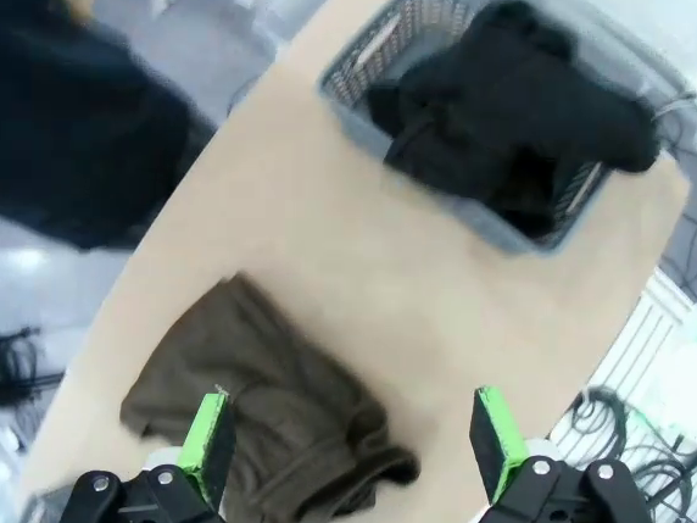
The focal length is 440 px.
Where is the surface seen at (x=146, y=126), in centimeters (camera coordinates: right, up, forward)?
(-28.9, 19.5, 56.8)

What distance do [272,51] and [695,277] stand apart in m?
1.818

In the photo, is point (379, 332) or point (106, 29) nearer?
point (379, 332)

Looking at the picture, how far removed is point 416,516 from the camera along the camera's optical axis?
51.4 centimetres

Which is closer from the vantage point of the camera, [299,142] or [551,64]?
[551,64]

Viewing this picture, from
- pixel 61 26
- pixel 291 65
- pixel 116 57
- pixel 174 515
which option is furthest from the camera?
pixel 291 65

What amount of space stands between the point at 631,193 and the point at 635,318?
0.243m

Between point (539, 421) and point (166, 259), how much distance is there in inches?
21.29

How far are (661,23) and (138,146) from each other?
1674 millimetres

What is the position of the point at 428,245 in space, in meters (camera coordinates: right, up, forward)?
(0.098, 0.019, 0.535)

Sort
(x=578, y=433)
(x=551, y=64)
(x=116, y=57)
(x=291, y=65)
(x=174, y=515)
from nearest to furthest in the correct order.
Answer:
1. (x=174, y=515)
2. (x=551, y=64)
3. (x=116, y=57)
4. (x=291, y=65)
5. (x=578, y=433)

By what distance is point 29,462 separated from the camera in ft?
1.913

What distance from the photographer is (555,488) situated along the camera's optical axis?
0.289ft

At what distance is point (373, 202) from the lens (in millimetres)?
545

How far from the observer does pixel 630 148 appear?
1.175 ft

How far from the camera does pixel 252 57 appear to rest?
1.537 meters

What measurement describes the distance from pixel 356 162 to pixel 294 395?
0.968 ft

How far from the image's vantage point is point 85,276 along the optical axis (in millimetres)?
1533

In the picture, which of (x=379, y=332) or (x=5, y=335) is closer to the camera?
(x=379, y=332)

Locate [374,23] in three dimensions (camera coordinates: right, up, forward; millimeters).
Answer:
(30, 262, 439)

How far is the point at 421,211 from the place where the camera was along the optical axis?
1.767 ft

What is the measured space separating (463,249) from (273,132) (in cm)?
29.0

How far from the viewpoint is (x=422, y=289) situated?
1.745ft
